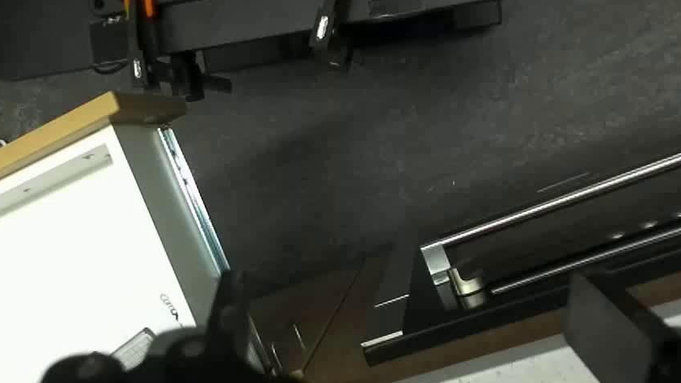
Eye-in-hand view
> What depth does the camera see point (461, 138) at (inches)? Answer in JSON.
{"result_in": 50.2}
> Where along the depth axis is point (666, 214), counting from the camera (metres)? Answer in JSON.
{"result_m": 0.637}
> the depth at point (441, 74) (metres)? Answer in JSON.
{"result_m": 1.268}
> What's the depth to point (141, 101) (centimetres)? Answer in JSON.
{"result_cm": 55.5}
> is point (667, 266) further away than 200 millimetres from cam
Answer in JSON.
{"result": true}
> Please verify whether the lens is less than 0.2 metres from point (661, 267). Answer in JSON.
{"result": false}
